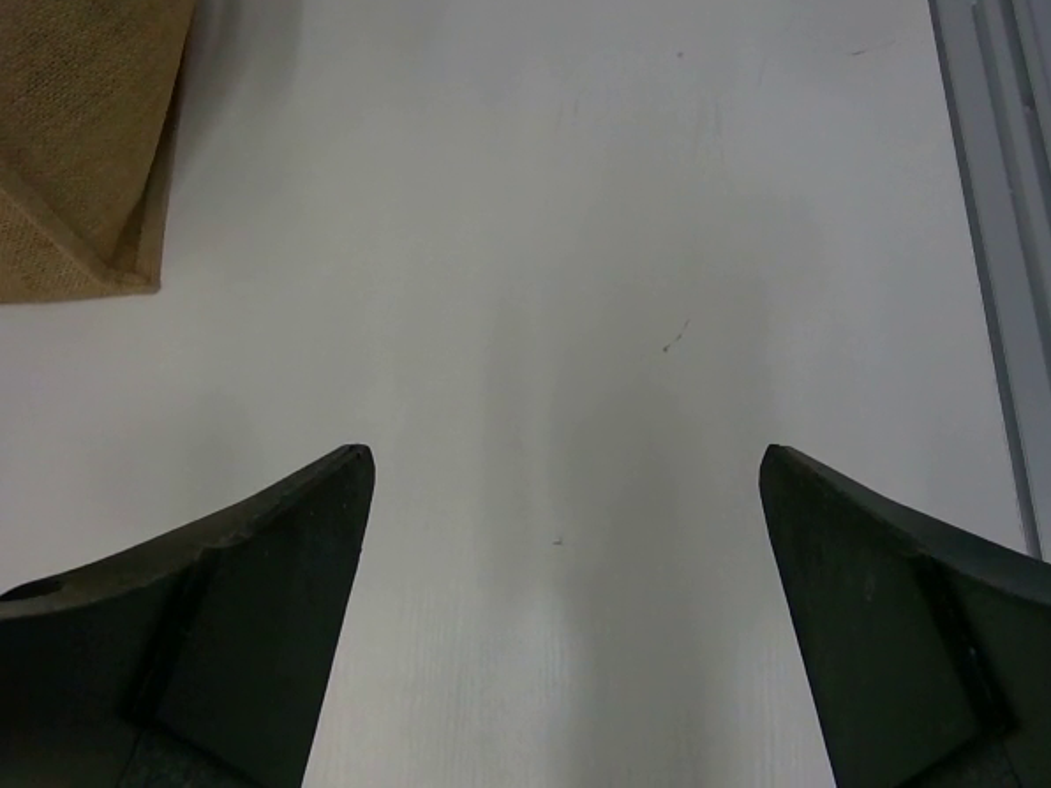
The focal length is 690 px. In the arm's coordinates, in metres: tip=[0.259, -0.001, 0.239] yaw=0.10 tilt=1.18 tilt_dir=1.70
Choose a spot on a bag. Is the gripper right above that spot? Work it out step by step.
Bag: at (96, 22)
Going straight down, the gripper lands at: (602, 537)
Gap right in the picture ≈ -0.258 m
Gap up in the picture ≈ 0.262 m
Picture right, in the arm's axes = (cos(yaw), sin(yaw)) = (cos(0.10), sin(0.10)) = (0.995, 0.100)
Picture up, in the arm's axes = (-sin(yaw), cos(yaw)) = (-0.100, 0.995)
Move = gap right × picture right + gap up × picture up = -0.258 × (0.995, 0.100) + 0.262 × (-0.100, 0.995) = (-0.283, 0.235) m
Goal = tip + move = (0.259, -0.001) + (-0.283, 0.235) = (-0.024, 0.234) m
Length of the move = √((-0.283)² + 0.235²) = 0.368 m
Lined up (within 0.02 m)? 0.368 ≥ 0.02, so no
